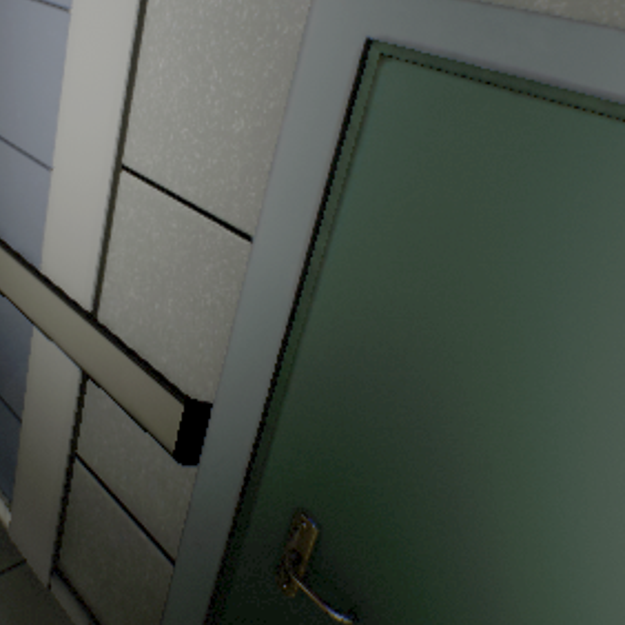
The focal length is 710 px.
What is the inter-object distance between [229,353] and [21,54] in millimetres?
1229

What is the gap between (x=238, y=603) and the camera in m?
1.88

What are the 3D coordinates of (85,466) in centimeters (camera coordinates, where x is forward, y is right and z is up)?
(227, -74, -50)

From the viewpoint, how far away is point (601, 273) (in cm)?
118

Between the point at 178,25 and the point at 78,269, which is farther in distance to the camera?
the point at 78,269

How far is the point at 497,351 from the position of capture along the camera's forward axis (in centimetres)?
131

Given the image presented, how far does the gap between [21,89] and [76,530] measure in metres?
1.49

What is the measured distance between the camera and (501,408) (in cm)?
133

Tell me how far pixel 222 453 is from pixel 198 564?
14.2 inches

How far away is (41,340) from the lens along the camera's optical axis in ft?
7.40

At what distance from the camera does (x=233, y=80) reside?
1559mm

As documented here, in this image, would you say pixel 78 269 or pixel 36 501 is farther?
pixel 36 501

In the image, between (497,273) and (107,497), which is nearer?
(497,273)

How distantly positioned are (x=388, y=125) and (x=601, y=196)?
38 cm

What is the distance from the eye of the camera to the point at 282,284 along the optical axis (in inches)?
61.4

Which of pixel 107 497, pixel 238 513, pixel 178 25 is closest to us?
pixel 178 25

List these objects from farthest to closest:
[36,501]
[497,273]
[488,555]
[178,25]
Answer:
[36,501] → [178,25] → [488,555] → [497,273]

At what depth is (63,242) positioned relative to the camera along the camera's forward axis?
2.07m

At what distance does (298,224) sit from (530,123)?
0.50m

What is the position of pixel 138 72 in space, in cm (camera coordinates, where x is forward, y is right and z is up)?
(175, -45, 63)

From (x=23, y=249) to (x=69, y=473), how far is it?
77cm

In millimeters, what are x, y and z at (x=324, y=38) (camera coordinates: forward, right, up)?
(1367, 20, 536)

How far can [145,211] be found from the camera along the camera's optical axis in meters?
1.84
